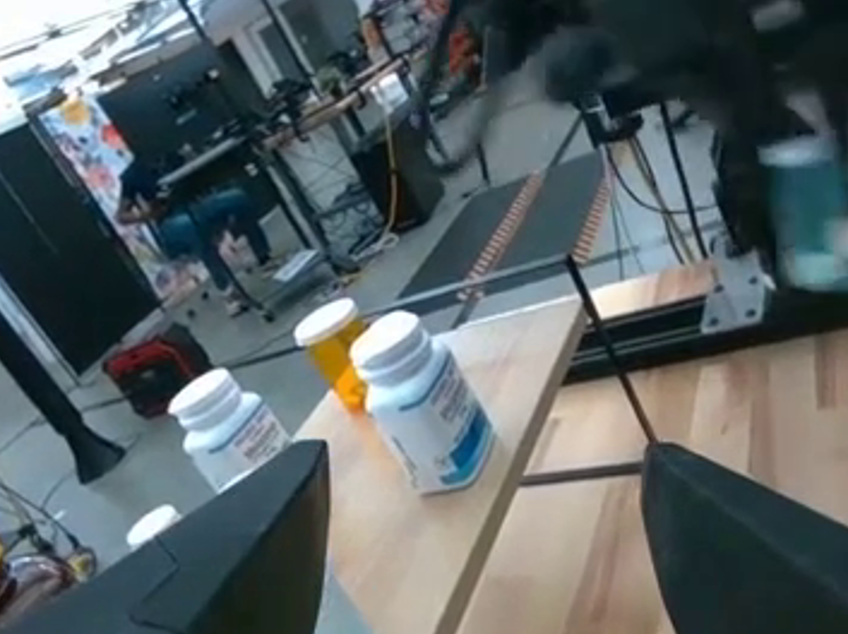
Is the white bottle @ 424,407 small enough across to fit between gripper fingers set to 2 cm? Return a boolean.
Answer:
False
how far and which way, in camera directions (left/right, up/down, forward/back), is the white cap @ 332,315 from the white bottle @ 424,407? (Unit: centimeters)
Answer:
5.9 cm left, 4.7 cm up, 14.1 cm forward.
